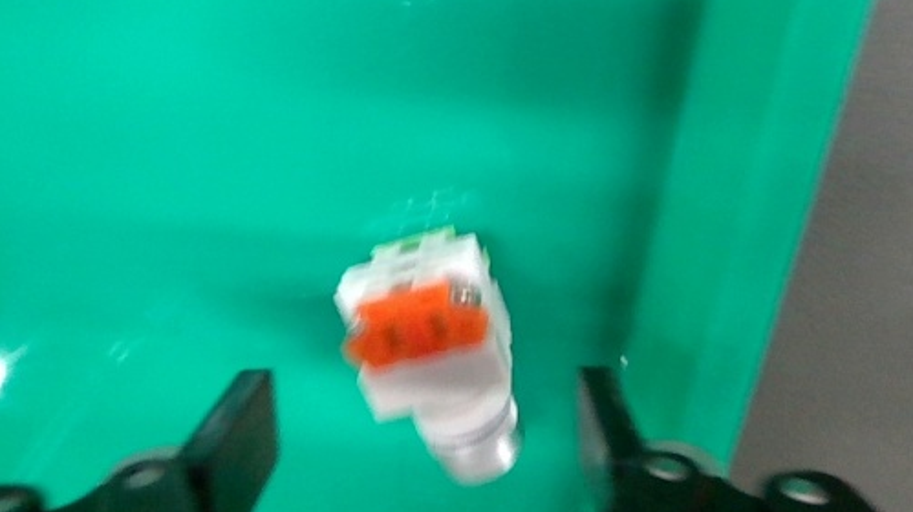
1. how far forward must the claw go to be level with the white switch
0.4 inches
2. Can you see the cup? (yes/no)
no
